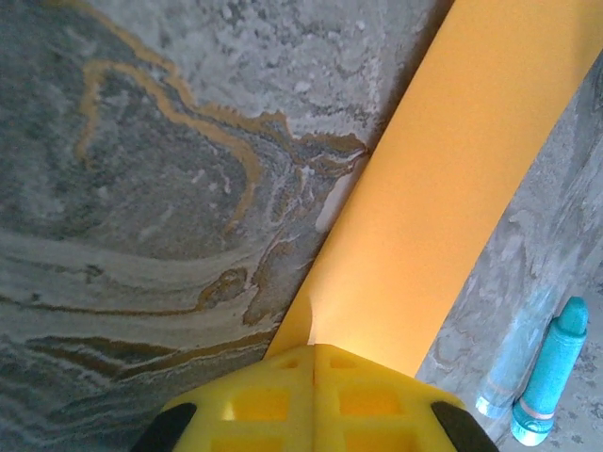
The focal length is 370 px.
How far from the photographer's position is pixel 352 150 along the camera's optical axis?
7.3 centimetres

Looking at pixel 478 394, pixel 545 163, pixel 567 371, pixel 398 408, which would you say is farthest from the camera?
pixel 567 371

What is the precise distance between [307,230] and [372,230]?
0.02 meters

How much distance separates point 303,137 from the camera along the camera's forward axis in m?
0.06

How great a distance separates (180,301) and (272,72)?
39 mm

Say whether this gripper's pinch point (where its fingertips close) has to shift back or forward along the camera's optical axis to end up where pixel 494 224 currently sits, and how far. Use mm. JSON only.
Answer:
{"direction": "forward", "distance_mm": 47}

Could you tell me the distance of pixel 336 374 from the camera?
0.07 metres

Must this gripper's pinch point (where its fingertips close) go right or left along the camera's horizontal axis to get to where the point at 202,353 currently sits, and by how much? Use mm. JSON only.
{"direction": "left", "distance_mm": 21}

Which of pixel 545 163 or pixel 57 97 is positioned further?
pixel 545 163

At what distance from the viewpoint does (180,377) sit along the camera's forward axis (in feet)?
0.22

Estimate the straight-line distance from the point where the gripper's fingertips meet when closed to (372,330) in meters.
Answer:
0.02

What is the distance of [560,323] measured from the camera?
0.39 metres

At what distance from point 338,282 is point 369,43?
5.0 cm

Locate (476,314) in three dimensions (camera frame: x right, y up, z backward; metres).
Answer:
(0.085, -0.044, -0.183)

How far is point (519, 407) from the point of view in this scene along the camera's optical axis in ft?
1.52

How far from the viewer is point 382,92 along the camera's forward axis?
2.85 inches

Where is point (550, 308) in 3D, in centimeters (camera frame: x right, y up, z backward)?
(23.7, -7.9, -35.4)

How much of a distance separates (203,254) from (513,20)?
0.10 m

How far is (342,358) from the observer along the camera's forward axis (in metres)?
0.08

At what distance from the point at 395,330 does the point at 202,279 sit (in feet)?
0.25

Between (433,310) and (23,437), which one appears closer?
(23,437)

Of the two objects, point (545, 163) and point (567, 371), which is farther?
point (567, 371)

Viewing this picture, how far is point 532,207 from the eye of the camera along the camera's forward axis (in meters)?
0.17

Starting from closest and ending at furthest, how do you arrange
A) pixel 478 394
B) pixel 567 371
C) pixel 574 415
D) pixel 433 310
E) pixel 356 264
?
pixel 356 264 < pixel 433 310 < pixel 478 394 < pixel 567 371 < pixel 574 415

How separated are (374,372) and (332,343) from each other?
0.02 metres

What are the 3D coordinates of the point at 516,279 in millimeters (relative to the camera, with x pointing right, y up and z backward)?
(123, -31, -213)

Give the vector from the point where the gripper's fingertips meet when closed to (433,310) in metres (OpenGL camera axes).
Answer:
(0.044, 0.005, -0.037)
